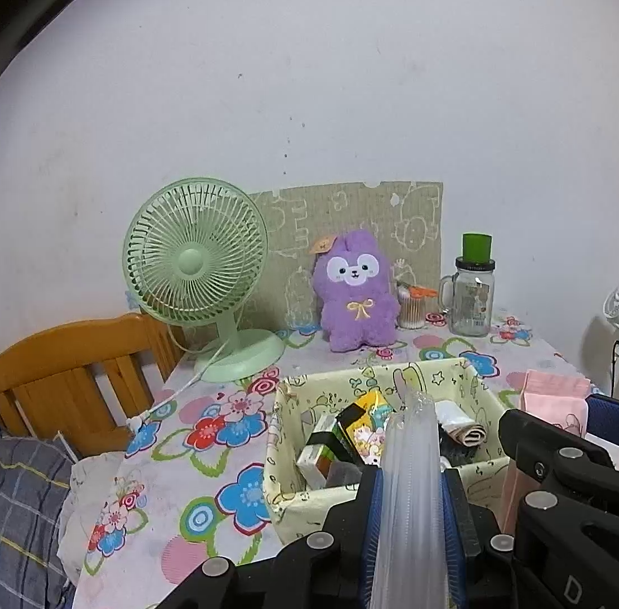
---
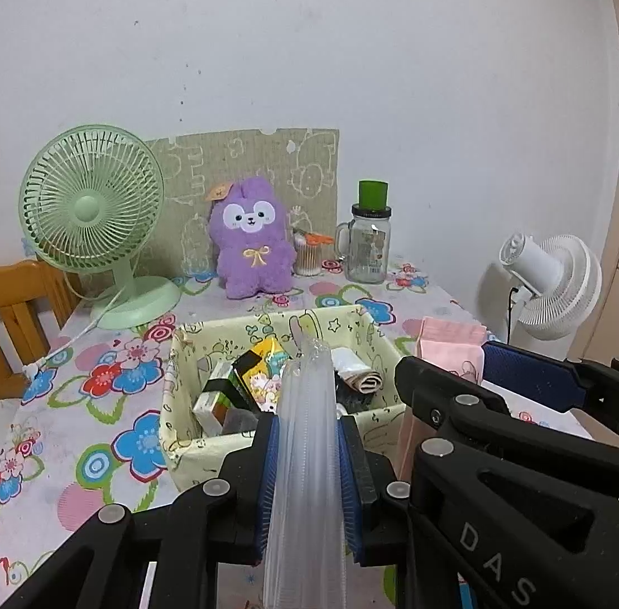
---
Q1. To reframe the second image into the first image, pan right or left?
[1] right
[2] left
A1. 2

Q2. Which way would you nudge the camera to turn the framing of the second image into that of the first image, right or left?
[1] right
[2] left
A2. 2

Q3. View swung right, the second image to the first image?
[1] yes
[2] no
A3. 2

